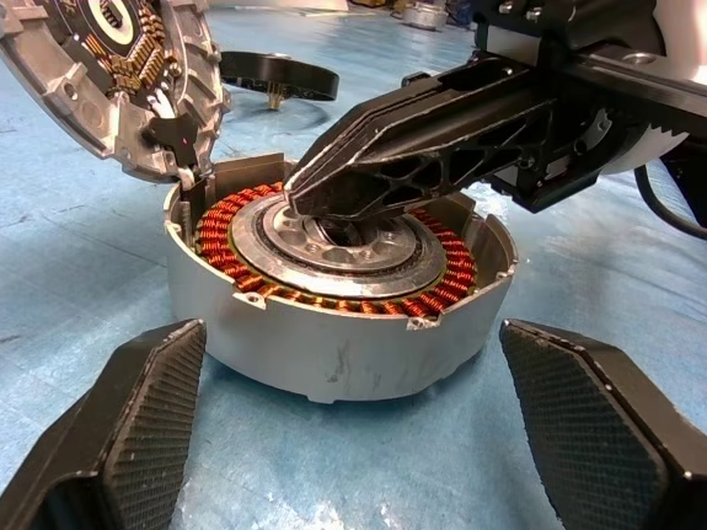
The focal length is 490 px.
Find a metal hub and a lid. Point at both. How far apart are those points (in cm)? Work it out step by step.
Metal hub: pixel (394, 257), depth: about 12.6 cm
Lid: pixel (123, 73), depth: about 12.8 cm
Gap in the image plane: about 8.7 cm
Depth gap = 12.8 - 12.6 = 0.2 cm
Straight-line distance = sqrt(gap in the image plane^2 + depth gap^2) = sqrt(8.7^2 + 0.2^2) = 8.7 cm
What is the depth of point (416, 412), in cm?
12.2
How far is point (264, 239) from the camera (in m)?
0.128
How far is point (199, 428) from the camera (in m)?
0.108
